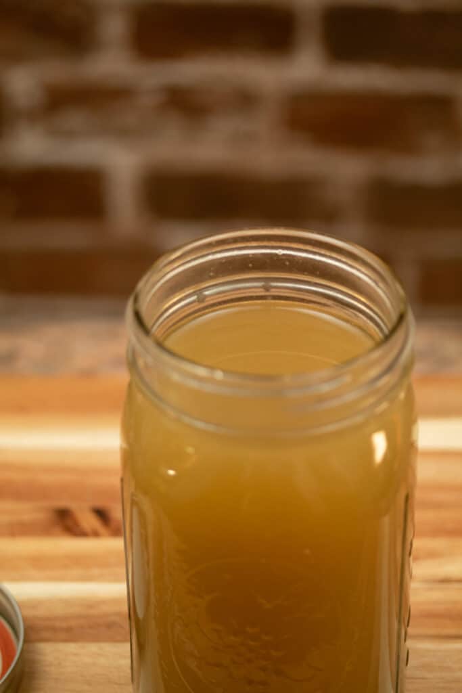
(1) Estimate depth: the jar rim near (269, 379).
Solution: That's 434 millimetres.
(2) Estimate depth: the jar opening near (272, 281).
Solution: That's 511 millimetres.
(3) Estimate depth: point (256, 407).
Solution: That's 440 millimetres.
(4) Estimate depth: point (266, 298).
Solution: That's 512 millimetres.
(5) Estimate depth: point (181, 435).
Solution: That's 454 millimetres.
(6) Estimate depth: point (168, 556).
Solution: That's 472 millimetres.
